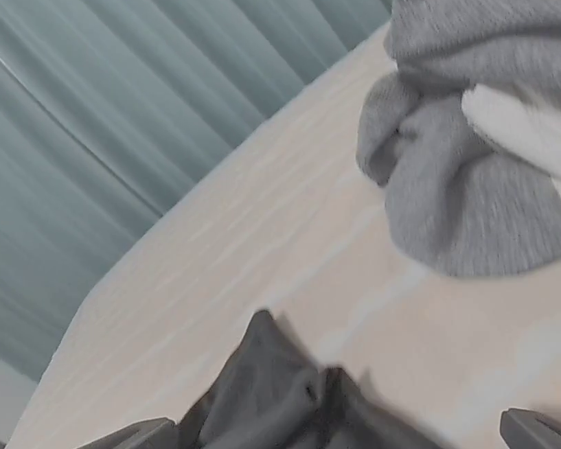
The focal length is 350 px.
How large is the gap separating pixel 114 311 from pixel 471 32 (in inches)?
30.77

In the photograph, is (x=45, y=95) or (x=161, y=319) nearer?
(x=161, y=319)

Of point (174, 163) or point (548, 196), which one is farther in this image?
point (174, 163)

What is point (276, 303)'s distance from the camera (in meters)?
0.249

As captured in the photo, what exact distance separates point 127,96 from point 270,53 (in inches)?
22.55

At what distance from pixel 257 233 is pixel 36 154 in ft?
4.949

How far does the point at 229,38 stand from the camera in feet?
4.016

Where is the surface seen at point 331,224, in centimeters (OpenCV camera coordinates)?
(3.9, 0.0, 27.3)

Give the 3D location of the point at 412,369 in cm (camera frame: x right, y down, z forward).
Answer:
(5.4, 6.0, 13.4)

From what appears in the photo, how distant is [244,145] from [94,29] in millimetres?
806

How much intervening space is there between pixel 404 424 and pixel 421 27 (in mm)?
208

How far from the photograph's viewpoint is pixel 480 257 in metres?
0.139

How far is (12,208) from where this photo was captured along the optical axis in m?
1.533

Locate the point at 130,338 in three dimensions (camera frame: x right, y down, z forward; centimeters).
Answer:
(-21.7, 15.9, 48.0)

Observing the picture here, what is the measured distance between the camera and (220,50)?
1242mm

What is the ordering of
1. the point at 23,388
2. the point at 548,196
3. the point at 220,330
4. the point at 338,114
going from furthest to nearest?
the point at 23,388
the point at 338,114
the point at 220,330
the point at 548,196

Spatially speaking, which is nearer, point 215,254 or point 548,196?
point 548,196

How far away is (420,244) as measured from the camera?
6.14 inches

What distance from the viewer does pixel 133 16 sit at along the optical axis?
3.882ft

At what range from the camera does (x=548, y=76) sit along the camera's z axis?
11.6 cm

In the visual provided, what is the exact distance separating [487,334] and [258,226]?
11.97 inches

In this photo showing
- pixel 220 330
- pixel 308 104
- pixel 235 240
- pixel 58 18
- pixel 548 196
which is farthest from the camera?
pixel 58 18

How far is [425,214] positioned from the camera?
158 millimetres
